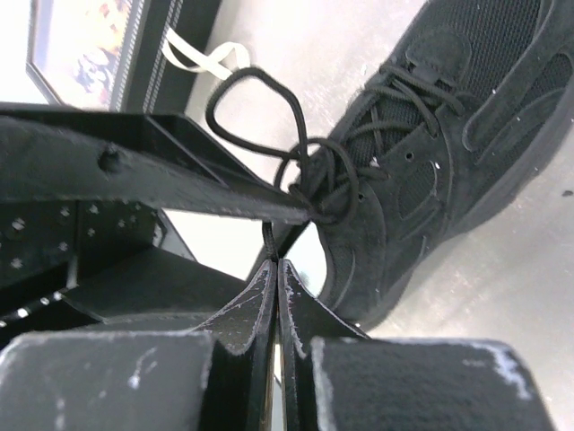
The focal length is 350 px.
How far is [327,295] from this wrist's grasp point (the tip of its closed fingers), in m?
0.067

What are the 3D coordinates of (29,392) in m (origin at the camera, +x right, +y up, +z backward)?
(-0.022, -0.015, -0.030)

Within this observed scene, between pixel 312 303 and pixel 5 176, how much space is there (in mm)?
88

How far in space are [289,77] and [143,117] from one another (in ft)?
0.678

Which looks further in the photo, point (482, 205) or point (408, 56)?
point (482, 205)

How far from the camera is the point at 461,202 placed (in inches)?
7.43

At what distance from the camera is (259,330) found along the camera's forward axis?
0.077 m

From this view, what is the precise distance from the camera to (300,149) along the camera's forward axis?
7.10 inches

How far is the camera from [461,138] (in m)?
0.169

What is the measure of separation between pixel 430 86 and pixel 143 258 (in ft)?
0.537

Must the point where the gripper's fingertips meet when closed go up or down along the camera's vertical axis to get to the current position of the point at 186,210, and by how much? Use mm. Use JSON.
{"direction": "up", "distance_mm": 23}

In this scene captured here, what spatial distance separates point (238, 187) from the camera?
142mm

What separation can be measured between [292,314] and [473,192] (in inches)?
5.73

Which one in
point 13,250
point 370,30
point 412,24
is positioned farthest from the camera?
point 370,30

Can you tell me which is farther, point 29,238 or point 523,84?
point 523,84

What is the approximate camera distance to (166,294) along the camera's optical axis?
6.06 inches

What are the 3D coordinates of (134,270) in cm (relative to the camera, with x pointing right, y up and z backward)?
(-7.2, -2.5, -16.6)

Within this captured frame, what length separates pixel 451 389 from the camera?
0.031 meters

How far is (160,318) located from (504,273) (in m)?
0.207

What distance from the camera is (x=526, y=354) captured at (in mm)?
218

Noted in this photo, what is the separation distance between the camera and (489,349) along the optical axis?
0.109ft

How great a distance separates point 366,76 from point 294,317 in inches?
9.37

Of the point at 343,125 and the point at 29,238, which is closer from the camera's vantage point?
the point at 29,238

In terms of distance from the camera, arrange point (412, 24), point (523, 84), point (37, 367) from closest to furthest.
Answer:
point (37, 367), point (523, 84), point (412, 24)

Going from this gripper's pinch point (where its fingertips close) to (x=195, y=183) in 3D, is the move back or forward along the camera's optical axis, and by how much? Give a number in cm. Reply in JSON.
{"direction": "back", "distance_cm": 2.5}

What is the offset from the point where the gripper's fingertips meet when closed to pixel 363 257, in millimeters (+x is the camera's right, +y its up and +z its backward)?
(45, -1, -40)

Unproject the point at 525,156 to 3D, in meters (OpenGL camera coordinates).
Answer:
(0.127, 0.033, -0.185)
